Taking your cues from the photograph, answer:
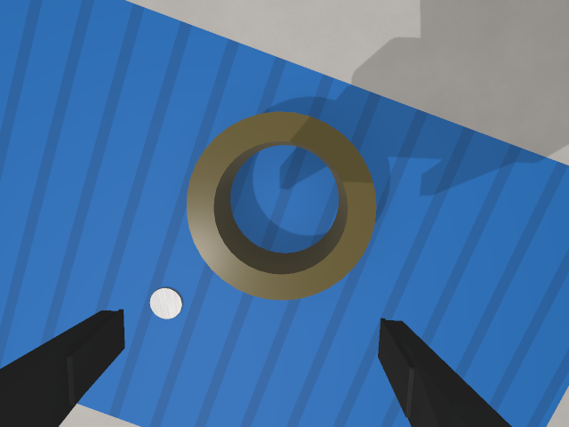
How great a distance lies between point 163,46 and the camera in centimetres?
23.6

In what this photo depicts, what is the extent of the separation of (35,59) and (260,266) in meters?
0.21

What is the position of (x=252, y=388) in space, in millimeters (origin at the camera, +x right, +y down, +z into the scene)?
(-24, 133, 270)

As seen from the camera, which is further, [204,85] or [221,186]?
[204,85]

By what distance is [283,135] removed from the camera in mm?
194

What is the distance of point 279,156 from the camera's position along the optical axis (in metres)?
0.24

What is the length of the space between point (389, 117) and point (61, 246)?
251 millimetres

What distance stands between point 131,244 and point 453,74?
9.86 inches

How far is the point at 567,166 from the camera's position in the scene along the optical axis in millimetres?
235

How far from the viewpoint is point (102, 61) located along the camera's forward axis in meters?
0.24

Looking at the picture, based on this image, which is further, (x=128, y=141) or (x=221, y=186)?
(x=128, y=141)

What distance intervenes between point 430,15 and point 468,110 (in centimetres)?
6.5

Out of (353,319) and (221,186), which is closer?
(221,186)

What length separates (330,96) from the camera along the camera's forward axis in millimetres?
236

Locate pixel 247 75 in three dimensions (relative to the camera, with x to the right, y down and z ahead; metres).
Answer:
(-0.025, -0.092, 0.236)

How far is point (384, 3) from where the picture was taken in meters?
0.23

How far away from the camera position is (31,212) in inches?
10.12
